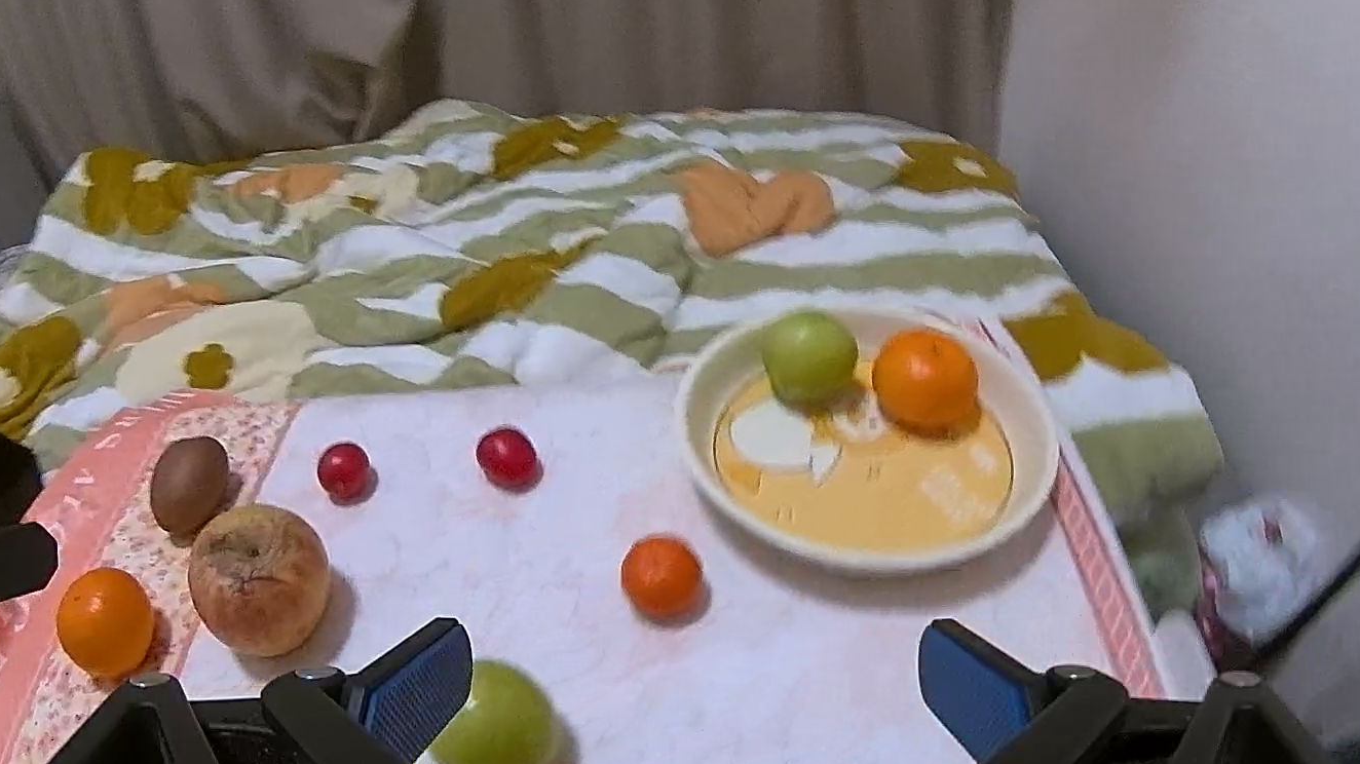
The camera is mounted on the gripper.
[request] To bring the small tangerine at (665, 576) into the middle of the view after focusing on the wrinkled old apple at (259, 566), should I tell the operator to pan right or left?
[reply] right
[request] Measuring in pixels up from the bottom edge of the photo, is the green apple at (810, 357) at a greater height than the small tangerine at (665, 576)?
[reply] yes
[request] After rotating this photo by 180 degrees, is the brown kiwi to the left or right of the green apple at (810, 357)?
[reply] right
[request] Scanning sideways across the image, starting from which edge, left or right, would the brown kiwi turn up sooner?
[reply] left
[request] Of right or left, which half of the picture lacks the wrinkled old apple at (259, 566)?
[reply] right
